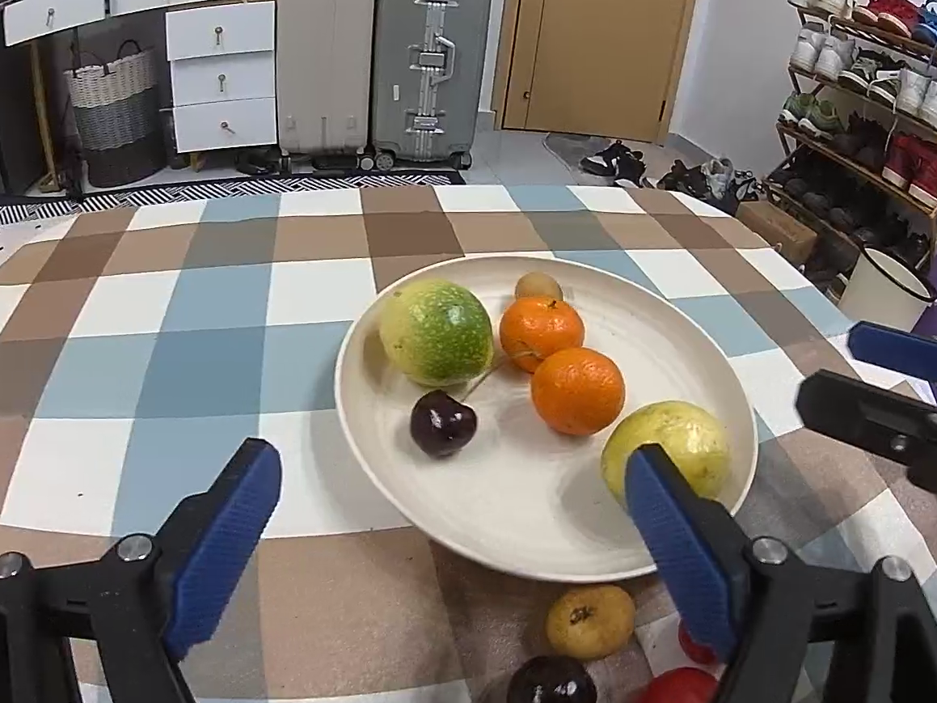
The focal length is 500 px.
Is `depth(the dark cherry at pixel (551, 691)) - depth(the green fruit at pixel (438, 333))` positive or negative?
negative
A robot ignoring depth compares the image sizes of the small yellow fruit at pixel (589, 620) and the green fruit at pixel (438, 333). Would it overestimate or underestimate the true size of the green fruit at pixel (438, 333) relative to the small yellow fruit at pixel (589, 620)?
underestimate
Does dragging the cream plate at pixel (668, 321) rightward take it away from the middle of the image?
yes
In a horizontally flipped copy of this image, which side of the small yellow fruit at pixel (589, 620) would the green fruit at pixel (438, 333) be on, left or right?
right
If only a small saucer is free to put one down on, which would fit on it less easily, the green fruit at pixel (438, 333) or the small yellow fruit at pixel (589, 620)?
the green fruit
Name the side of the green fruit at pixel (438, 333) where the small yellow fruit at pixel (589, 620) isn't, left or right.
left
